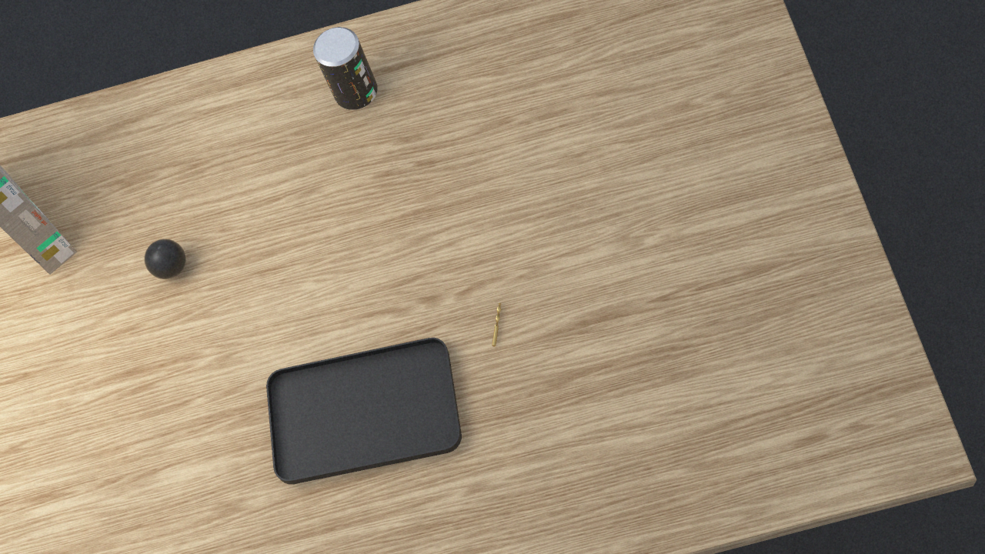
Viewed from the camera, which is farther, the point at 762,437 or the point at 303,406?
the point at 303,406

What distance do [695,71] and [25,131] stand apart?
101.4 cm

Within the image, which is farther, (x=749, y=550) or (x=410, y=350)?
(x=749, y=550)

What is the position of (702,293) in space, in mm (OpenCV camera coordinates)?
(277, 22, 1791)

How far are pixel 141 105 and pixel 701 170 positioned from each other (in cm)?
85.0

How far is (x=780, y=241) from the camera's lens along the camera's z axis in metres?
1.80

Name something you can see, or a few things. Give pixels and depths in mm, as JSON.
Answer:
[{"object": "tray", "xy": [362, 411], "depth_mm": 1790}, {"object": "ball", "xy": [165, 258], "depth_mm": 1880}]

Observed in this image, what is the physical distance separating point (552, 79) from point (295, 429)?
0.62 metres

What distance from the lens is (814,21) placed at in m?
2.72

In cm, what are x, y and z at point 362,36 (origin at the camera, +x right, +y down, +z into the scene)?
(-19.6, -36.3, 205.6)

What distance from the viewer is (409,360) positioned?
1.81 meters

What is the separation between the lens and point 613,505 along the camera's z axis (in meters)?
1.69

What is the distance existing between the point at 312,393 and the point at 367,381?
0.247 feet

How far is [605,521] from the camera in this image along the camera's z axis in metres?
1.68

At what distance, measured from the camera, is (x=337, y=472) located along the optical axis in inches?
68.87

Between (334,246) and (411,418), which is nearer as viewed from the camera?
(411,418)

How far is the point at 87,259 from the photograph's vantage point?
1.96m

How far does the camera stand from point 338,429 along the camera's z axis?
1.78 meters
